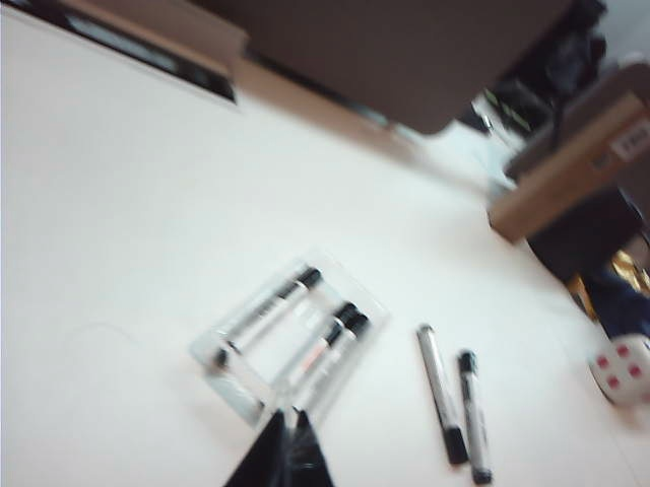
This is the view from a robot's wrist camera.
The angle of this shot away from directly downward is 55°.
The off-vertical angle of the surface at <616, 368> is 1°.
